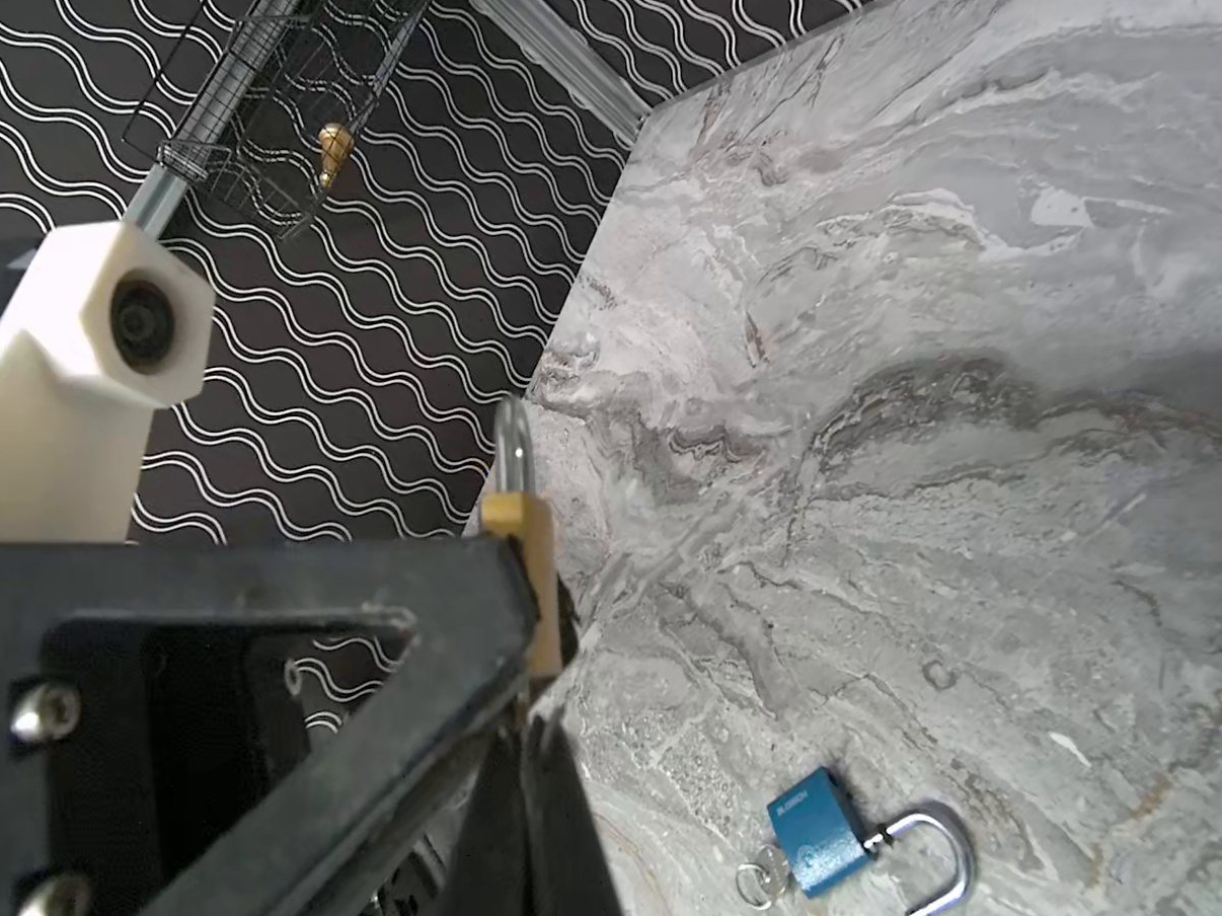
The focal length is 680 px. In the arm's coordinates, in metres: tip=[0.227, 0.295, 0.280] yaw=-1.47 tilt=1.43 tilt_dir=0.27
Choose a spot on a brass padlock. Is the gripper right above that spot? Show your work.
Brass padlock: at (541, 562)
Spot straight below the gripper: (519, 763)
Offset right in the image ≈ 0.012 m
Offset up in the image ≈ 0.022 m
Image right, in the arm's axes = (cos(yaw), sin(yaw)) = (cos(-1.47), sin(-1.47)) = (0.101, -0.995)
Image up, in the arm's axes = (-sin(yaw), cos(yaw)) = (0.995, 0.101)
Move = offset right × image right + offset up × image up = 0.012 × (0.101, -0.995) + 0.022 × (0.995, 0.101) = (0.023, -0.010) m
New position = tip + move = (0.227, 0.295) + (0.023, -0.010) = (0.250, 0.285) m
Distance to move = √(0.023² + (-0.010)²) = 0.025 m
Lined up (within 0.02 m)? 0.025 ≥ 0.02, so no
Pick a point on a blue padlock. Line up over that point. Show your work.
Blue padlock: at (815, 831)
Spot straight below the gripper: (519, 763)
Offset right in the image ≈ -0.095 m (measured in the arm's xy plane; from this camera angle, the point appears right of the landing spot)
Offset up in the image ≈ 0.070 m (measured in the arm's xy plane; from this camera angle, the point appears below the landing spot)
Image right, in the arm's axes = (cos(yaw), sin(yaw)) = (cos(-1.47), sin(-1.47)) = (0.101, -0.995)
Image up, in the arm's axes = (-sin(yaw), cos(yaw)) = (0.995, 0.101)
Move = offset right × image right + offset up × image up = -0.095 × (0.101, -0.995) + 0.070 × (0.995, 0.101) = (0.060, 0.102) m
New position = tip + move = (0.227, 0.295) + (0.060, 0.102) = (0.287, 0.397) m
Distance to move = √(0.060² + 0.102²) = 0.118 m
Lined up already (within 0.02 m)? 0.118 ≥ 0.02, so no
